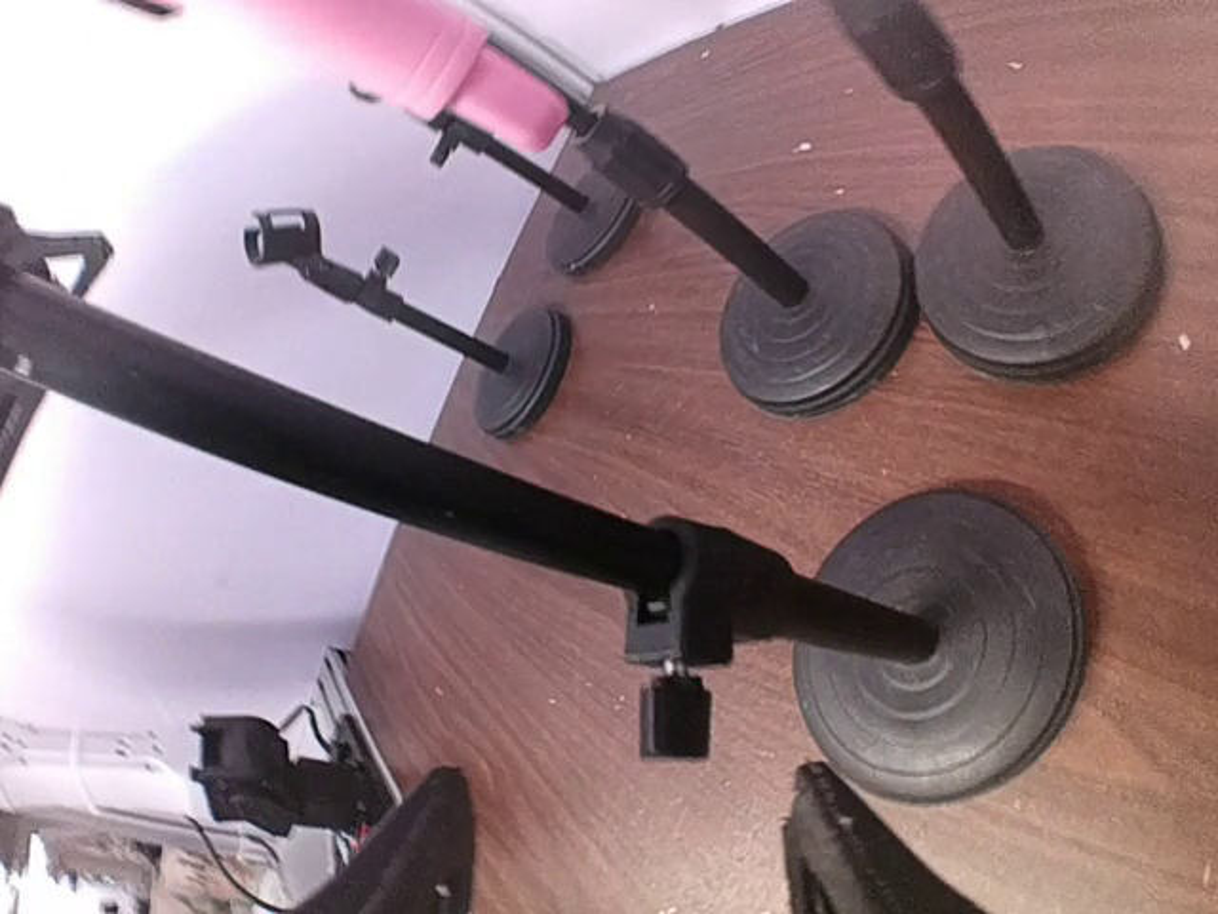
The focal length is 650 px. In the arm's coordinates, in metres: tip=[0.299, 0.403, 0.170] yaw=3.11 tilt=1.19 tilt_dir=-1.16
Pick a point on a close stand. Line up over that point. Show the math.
Close stand: at (823, 309)
Where the gripper would land: (947, 779)
Offset right in the picture ≈ -0.002 m
Offset up in the picture ≈ 0.198 m
Picture right, in the arm's axes = (cos(yaw), sin(yaw)) = (cos(3.11), sin(3.11)) = (-1.000, 0.032)
Picture up, in the arm's axes = (-sin(yaw), cos(yaw)) = (-0.032, -1.000)
Move = offset right * picture right + offset up * picture up = -0.002 * (-1.000, 0.032) + 0.198 * (-0.032, -1.000) = (-0.004, -0.198) m
New position = tip + move = (0.299, 0.403) + (-0.004, -0.198) = (0.295, 0.205) m
Distance to move = sqrt((-0.004)^2 + (-0.198)^2) = 0.198 m
Already lined up (within 0.02 m)? 0.198 >= 0.02, so no
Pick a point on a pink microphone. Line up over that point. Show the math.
Pink microphone: at (412, 52)
Where the gripper would land: (947, 779)
Offset right in the picture ≈ 0.002 m
Offset up in the picture ≈ 0.155 m
Picture right, in the arm's axes = (cos(yaw), sin(yaw)) = (cos(3.11), sin(3.11)) = (-1.000, 0.032)
Picture up, in the arm's axes = (-sin(yaw), cos(yaw)) = (-0.032, -1.000)
Move = offset right * picture right + offset up * picture up = 0.002 * (-1.000, 0.032) + 0.155 * (-0.032, -1.000) = (-0.007, -0.155) m
New position = tip + move = (0.299, 0.403) + (-0.007, -0.155) = (0.292, 0.248) m
Distance to move = sqrt((-0.007)^2 + (-0.155)^2) = 0.155 m
Already lined up (within 0.02 m)? 0.155 >= 0.02, so no
